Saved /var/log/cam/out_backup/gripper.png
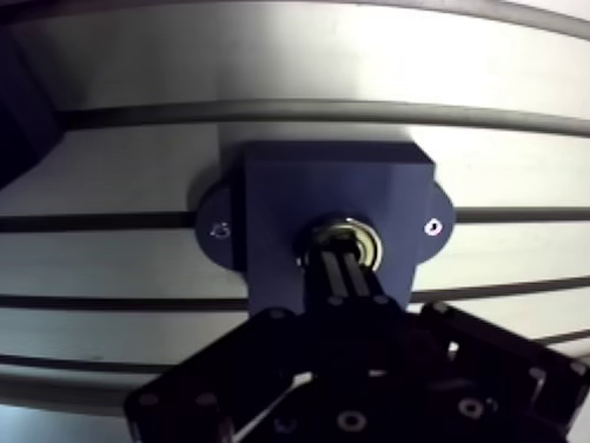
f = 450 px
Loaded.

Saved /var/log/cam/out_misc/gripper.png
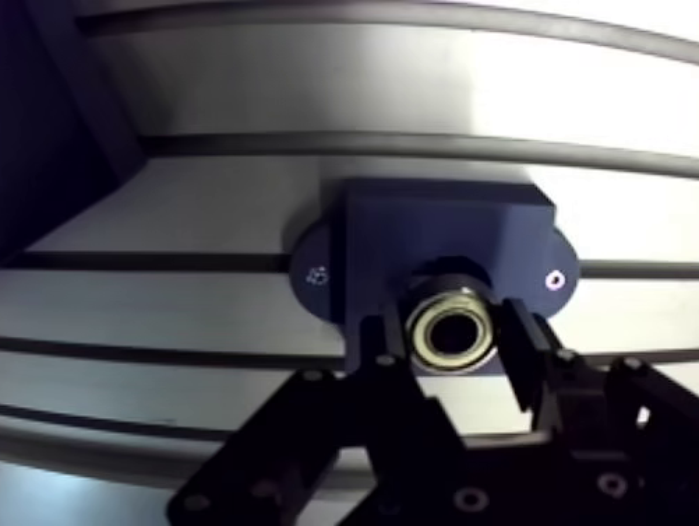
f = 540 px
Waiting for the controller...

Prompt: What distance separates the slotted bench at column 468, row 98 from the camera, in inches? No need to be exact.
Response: 7

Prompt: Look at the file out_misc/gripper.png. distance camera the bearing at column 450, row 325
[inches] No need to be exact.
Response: 7

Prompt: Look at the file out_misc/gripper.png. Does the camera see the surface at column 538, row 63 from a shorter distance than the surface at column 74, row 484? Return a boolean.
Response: true

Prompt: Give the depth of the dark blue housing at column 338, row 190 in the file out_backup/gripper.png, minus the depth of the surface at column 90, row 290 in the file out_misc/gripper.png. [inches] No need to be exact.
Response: -2

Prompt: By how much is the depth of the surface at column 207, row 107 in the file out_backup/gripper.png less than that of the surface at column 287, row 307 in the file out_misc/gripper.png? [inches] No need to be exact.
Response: 2

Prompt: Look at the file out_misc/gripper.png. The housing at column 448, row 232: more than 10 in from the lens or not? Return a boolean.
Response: false

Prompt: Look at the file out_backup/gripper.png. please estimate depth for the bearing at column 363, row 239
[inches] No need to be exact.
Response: 7

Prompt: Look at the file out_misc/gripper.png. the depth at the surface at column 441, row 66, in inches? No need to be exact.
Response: 7

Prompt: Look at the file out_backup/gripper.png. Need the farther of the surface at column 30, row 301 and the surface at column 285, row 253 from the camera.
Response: surface at column 30, row 301

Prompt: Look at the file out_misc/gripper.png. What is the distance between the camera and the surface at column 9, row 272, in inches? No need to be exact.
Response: 9

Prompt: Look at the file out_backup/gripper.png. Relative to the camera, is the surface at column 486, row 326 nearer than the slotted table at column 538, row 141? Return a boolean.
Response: true

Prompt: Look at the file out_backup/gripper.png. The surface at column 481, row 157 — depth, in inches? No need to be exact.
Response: 8

